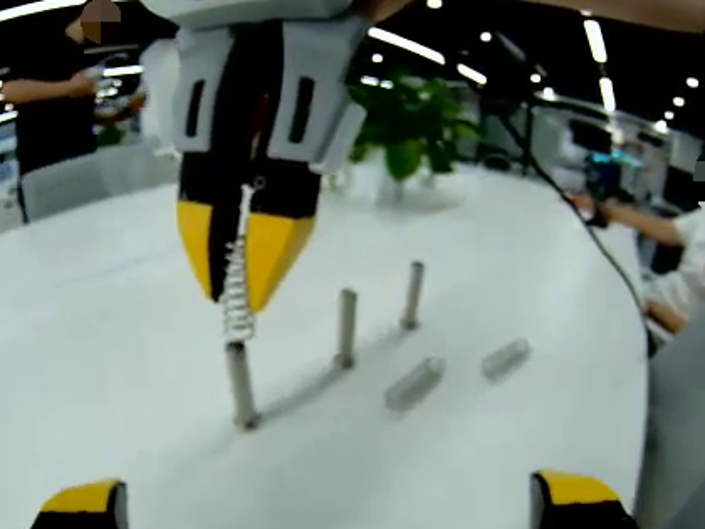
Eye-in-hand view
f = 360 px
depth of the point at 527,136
~169.7 centimetres.
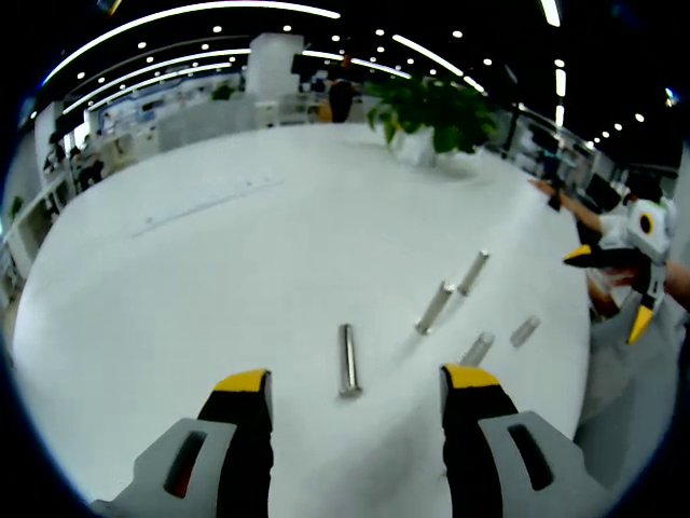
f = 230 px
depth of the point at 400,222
~32.8 centimetres.
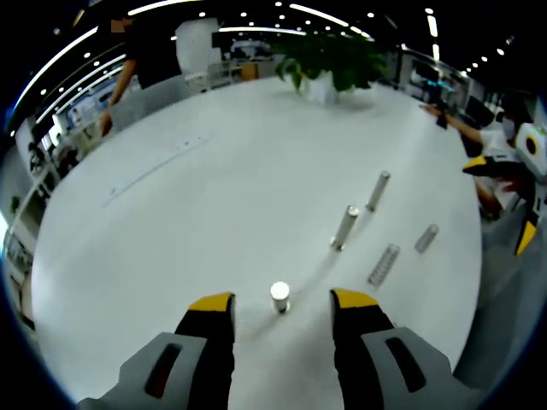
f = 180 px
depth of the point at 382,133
~38.1 centimetres.
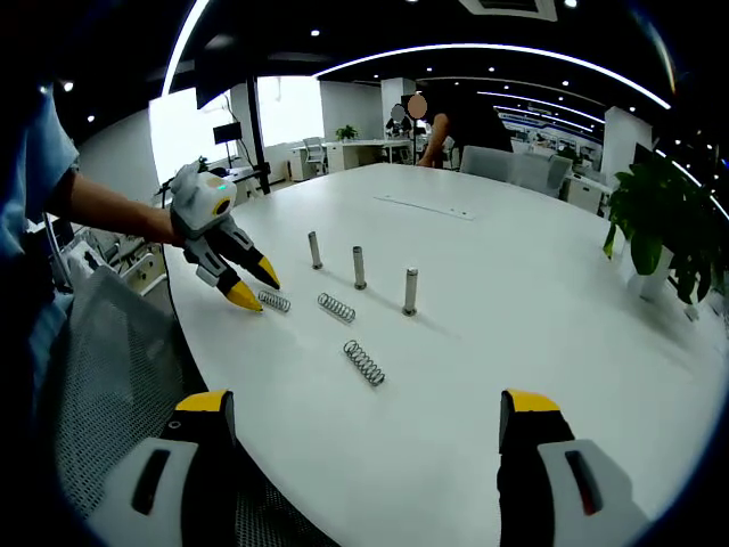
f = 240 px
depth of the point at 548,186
~77.5 centimetres.
